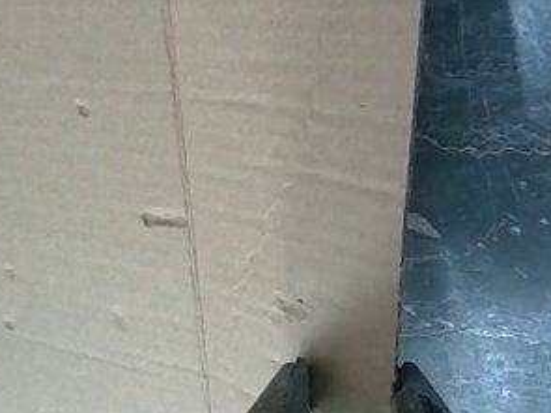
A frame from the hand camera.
Can you estimate how far the spot at (335, 83) is from the spot at (99, 56) in millimetres? No need to be exact.
The estimated distance from the spot at (335, 83) to the spot at (99, 56) is 53 mm.
Can you estimate how far the spot at (56, 23) is from the spot at (441, 193) in millimetres? No need to be exact.
The estimated distance from the spot at (56, 23) to the spot at (441, 193) is 87 mm.
Can you estimate how far the spot at (516, 23) is from the spot at (150, 202) in millimetres? No need to be exact.
The estimated distance from the spot at (516, 23) to the spot at (150, 202) is 85 mm.
the depth at the spot at (99, 56) in millimetres? No need to be exact.
In this image, the depth of the spot at (99, 56) is roughly 158 mm.
